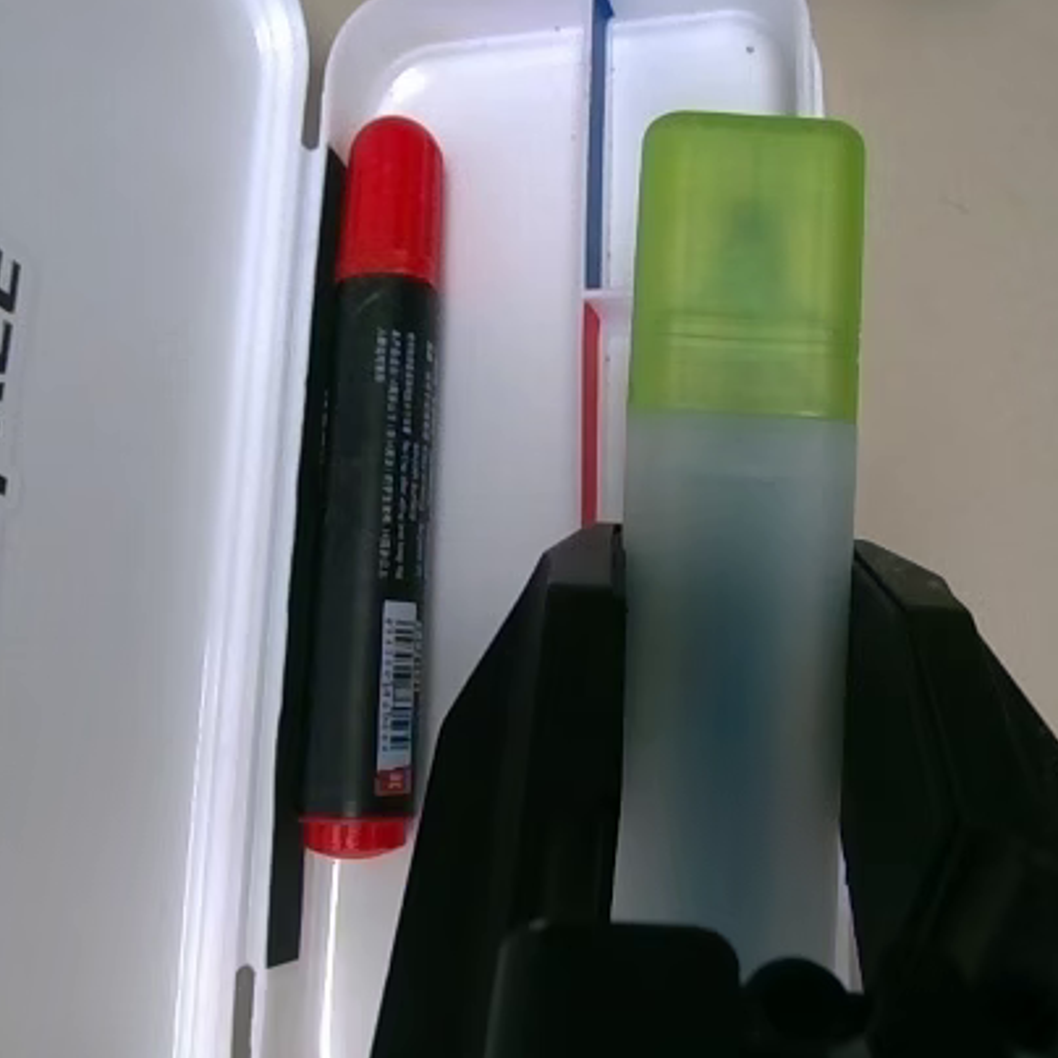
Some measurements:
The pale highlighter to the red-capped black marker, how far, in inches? 3.0 inches
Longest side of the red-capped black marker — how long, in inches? 4.9 inches
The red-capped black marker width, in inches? 0.6 inches
